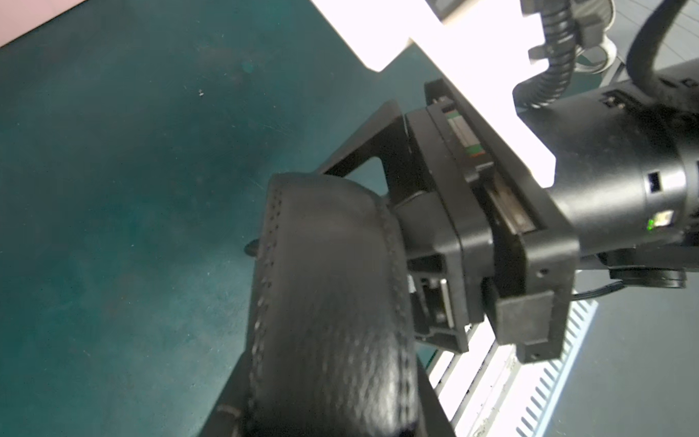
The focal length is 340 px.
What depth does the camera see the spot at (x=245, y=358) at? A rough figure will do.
0.07 metres.
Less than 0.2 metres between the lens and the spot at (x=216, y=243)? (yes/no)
No.
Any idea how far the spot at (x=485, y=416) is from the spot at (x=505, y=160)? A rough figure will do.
0.34 metres.
